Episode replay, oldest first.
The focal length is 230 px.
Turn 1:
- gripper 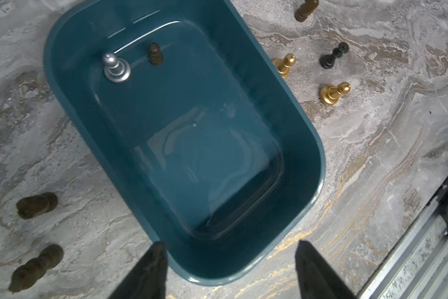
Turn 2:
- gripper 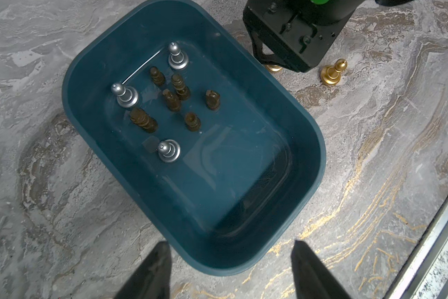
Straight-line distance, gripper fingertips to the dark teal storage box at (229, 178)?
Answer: Around 0.169 m.
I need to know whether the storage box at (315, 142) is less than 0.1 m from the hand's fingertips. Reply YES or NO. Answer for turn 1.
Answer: NO.
